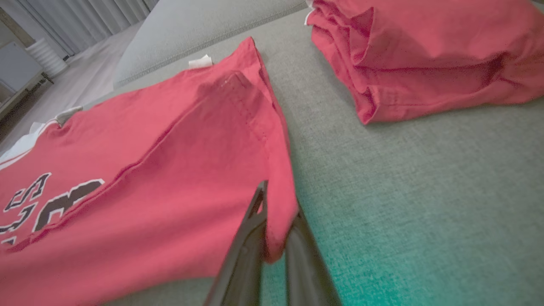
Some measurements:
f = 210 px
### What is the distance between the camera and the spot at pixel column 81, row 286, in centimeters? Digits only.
11.6

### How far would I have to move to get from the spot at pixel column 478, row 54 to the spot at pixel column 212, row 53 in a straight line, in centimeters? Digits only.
27.3

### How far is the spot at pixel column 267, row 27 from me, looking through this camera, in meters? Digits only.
0.291

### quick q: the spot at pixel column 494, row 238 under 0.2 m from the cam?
yep

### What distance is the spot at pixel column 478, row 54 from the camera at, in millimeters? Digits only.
113

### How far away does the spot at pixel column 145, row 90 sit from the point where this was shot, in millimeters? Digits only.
234

